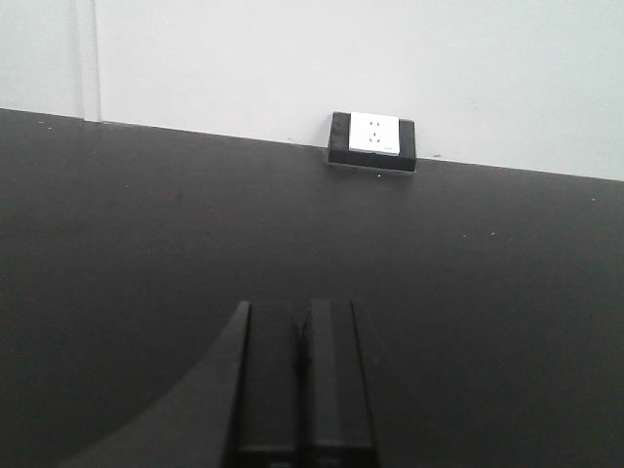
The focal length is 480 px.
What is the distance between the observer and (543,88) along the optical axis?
2.737 feet

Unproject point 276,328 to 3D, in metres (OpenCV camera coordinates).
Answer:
(-0.005, 0.025, 0.106)

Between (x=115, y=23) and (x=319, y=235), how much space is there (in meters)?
0.541

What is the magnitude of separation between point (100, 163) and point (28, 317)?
35.8cm

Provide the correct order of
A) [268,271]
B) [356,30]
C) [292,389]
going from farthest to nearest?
1. [356,30]
2. [268,271]
3. [292,389]

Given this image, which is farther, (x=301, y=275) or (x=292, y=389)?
(x=301, y=275)

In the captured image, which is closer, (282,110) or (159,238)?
(159,238)

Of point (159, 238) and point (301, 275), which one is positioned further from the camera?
point (159, 238)

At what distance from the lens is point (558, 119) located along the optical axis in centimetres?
85.6

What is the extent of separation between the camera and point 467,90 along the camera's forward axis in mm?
841

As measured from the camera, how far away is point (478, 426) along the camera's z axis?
326 millimetres

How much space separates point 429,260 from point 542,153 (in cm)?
48.9

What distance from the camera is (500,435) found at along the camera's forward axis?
32.1 cm

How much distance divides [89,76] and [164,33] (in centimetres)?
15.6

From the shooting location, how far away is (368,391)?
3.33 inches

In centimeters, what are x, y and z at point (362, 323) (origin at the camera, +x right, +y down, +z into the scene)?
(1.4, 2.4, 10.6)

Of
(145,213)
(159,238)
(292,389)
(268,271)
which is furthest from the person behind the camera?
(145,213)

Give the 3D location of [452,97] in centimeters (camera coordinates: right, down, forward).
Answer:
(26.8, -20.2, 84.8)

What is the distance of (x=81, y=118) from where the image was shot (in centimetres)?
88.0

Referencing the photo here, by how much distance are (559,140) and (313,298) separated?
66.2 centimetres

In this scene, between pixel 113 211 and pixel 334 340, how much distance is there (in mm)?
509

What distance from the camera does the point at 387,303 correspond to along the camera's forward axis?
0.447m

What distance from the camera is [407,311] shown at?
0.440m
